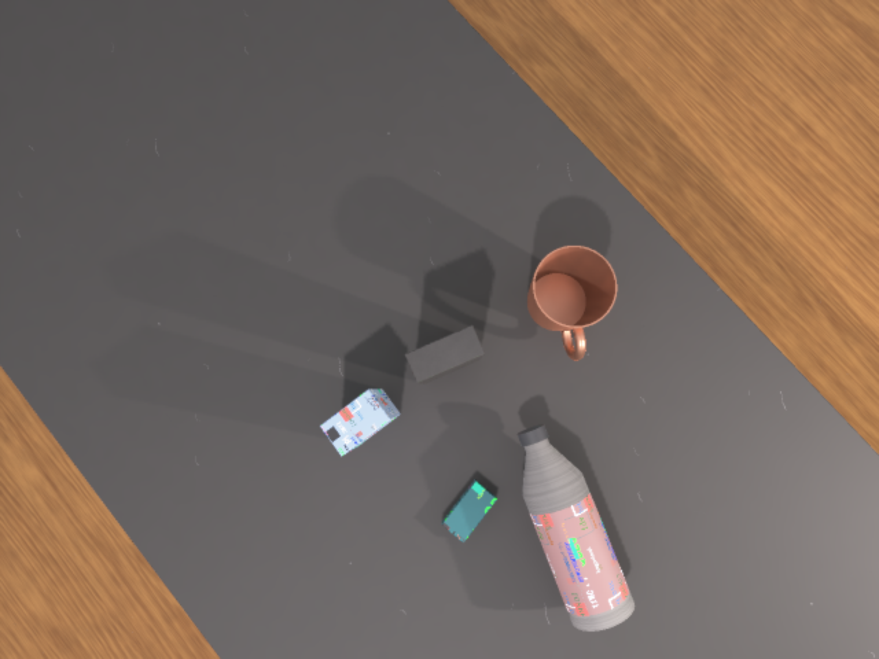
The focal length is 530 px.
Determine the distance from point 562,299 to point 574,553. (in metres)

roughly 0.262 m

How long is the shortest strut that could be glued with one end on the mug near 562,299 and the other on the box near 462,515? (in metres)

roughly 0.164 m

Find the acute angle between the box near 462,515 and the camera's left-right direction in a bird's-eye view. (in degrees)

roughly 51°

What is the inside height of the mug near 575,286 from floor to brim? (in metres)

roughly 0.088 m

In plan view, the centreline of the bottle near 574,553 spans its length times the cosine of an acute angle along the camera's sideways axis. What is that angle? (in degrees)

roughly 69°

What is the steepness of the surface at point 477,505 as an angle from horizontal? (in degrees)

roughly 0°

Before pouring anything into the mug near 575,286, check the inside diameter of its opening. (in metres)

roughly 0.077 m

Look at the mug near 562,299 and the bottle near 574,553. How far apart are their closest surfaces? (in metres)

roughly 0.073 m

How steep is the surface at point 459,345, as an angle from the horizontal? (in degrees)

roughly 0°

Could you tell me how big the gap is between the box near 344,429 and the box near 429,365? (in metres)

roughly 0.041 m

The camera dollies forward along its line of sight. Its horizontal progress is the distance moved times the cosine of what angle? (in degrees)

roughly 84°

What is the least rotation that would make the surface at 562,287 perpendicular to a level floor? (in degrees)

roughly 90°

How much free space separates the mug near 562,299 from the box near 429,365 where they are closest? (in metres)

roughly 0.067 m

